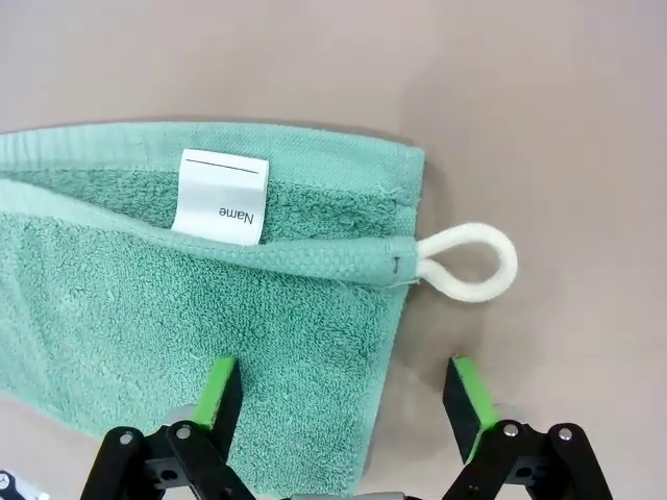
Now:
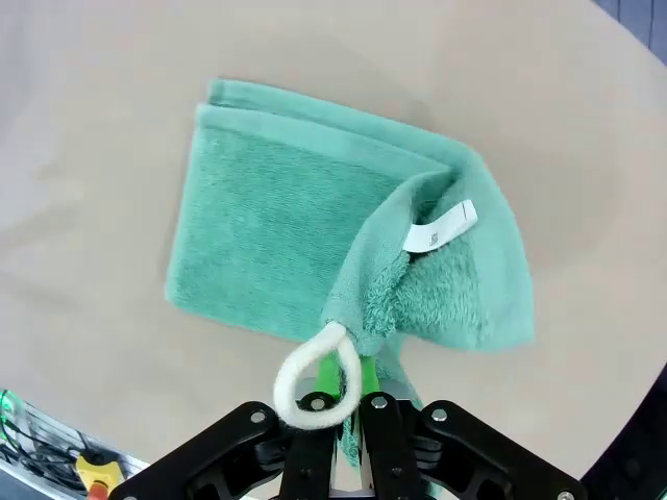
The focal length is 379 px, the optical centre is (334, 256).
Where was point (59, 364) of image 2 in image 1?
[54, 467]
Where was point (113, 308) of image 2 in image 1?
[59, 424]
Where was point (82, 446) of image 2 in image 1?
out of view
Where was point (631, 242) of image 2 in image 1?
out of view
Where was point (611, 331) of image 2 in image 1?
out of view
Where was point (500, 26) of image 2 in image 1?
out of view
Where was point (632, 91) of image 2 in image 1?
out of view
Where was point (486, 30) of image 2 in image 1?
out of view
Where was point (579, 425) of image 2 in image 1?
out of view
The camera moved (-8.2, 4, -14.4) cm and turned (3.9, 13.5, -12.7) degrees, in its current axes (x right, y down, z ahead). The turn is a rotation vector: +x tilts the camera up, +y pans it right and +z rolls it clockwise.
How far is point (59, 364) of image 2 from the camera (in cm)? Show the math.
In image 1: (54, 467)
Lens distortion: too large to triangulate
Estimated depth: about 31.4 cm
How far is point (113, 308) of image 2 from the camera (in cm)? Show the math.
In image 1: (59, 424)
Lens distortion: too large to triangulate
Estimated depth: about 29.3 cm
